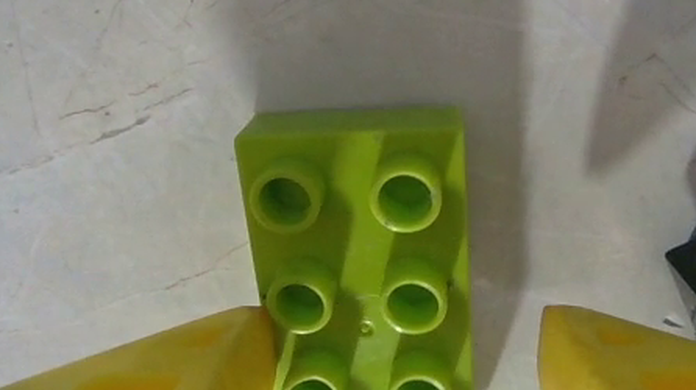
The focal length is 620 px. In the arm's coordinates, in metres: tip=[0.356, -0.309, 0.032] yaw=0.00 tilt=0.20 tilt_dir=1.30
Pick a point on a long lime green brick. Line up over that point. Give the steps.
Long lime green brick: at (355, 198)
Spot straight below the gripper: (405, 339)
Error right in the picture ≈ -0.007 m
Error up in the picture ≈ 0.024 m
Picture right, in the arm's axes = (cos(yaw), sin(yaw)) = (cos(0.00), sin(0.00)) = (1.000, 0.000)
Picture up, in the arm's axes = (-sin(yaw), cos(yaw)) = (0.000, 1.000)
Move = error right × picture right + error up × picture up = -0.007 × (1.000, 0.000) + 0.024 × (0.000, 1.000) = (-0.007, 0.024) m
Target = tip + move = (0.356, -0.309) + (-0.007, 0.024) = (0.349, -0.285) m
Length of the move = √((-0.007)² + 0.024²) = 0.025 m
Lined up already (within 0.02 m)? 0.025 ≥ 0.02, so no
